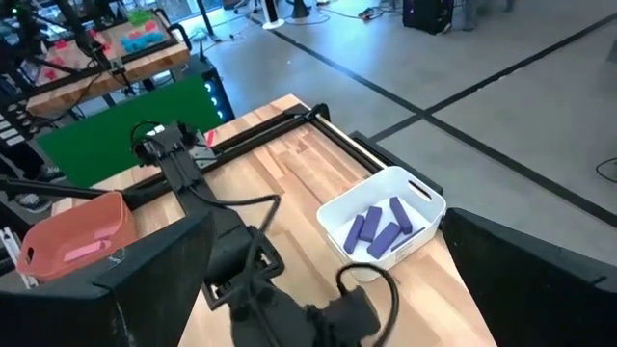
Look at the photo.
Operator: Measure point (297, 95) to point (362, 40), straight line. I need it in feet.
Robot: 3.8 feet.
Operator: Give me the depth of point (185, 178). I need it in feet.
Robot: 1.3 feet.
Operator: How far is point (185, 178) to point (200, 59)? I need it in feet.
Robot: 7.3 feet.
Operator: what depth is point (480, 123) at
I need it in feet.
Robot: 6.7 feet.
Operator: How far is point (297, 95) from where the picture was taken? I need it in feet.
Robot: 8.9 feet.
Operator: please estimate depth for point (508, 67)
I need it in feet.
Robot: 8.0 feet.
